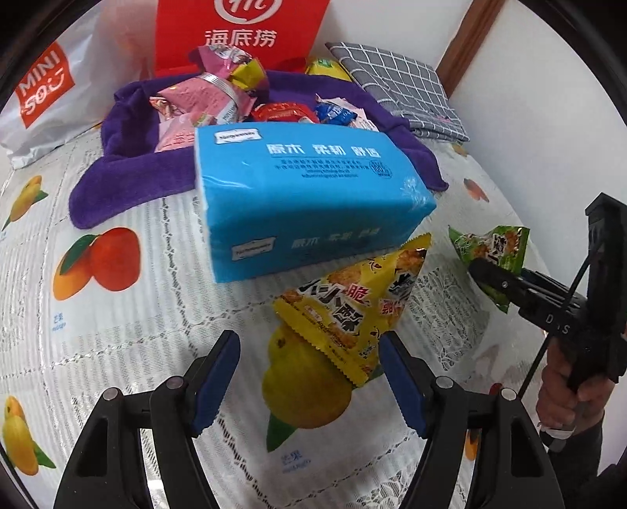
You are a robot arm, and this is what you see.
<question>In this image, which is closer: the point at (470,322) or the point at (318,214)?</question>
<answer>The point at (318,214) is nearer.</answer>
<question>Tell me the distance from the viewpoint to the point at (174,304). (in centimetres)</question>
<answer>Depth: 12.5 centimeters.</answer>
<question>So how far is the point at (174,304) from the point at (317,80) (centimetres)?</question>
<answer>It comes to 36.4 centimeters.</answer>
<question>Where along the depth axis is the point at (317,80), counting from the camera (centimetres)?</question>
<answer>About 28.4 centimeters.</answer>
